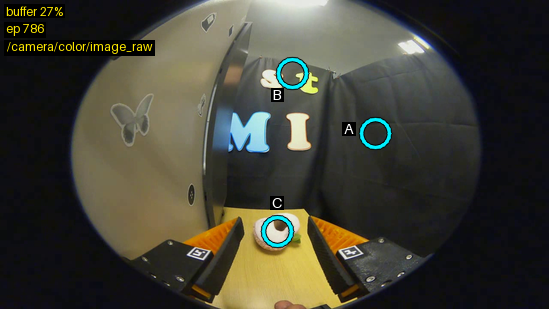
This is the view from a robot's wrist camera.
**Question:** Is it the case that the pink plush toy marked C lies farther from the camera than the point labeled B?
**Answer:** No.

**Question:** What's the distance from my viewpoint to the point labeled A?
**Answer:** Roughly 65.7 centimetres.

